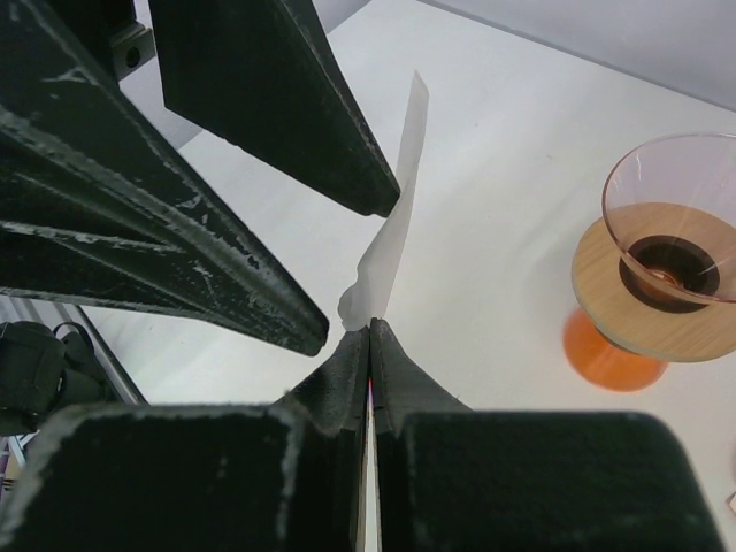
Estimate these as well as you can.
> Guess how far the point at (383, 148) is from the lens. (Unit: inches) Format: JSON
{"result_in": 23.7}
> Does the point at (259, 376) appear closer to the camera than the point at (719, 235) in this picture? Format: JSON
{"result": false}
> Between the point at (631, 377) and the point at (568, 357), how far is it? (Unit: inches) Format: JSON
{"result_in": 2.2}
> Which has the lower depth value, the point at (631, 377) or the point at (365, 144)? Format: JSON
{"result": "point at (365, 144)"}
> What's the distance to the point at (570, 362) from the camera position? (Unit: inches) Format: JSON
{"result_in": 16.5}
